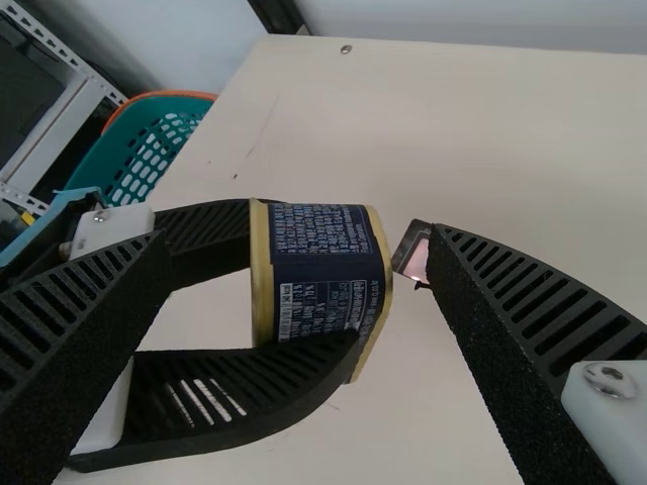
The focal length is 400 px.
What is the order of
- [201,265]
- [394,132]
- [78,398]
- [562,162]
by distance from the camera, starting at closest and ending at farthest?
[78,398]
[201,265]
[562,162]
[394,132]

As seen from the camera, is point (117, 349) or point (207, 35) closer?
point (117, 349)

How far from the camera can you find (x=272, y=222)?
0.140 m

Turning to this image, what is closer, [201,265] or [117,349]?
[117,349]

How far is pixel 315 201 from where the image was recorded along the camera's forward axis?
41.1cm

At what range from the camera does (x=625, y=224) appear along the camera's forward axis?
27.7 cm

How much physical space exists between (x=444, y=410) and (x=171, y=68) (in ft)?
3.370

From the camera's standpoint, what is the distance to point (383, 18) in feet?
1.638

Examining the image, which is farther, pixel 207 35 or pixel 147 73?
pixel 147 73

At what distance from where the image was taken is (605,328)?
72 mm

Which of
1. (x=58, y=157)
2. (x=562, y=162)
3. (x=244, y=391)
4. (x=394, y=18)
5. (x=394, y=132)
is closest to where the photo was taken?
(x=244, y=391)

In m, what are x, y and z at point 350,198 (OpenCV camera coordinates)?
(0.026, -0.043, 0.394)

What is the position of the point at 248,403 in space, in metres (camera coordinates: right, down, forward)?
(-0.024, 0.050, 0.123)

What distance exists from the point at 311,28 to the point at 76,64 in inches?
31.80

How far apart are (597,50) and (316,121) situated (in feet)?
0.943

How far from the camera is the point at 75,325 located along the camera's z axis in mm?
77

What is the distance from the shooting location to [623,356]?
67 mm

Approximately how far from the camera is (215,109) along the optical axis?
22.03 inches

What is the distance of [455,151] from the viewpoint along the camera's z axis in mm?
364

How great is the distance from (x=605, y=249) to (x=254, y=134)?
388 mm

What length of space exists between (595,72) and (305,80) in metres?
0.310

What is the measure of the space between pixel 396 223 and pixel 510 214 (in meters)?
0.094

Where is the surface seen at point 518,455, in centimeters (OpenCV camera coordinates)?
(3.7, 4.0, 7.4)
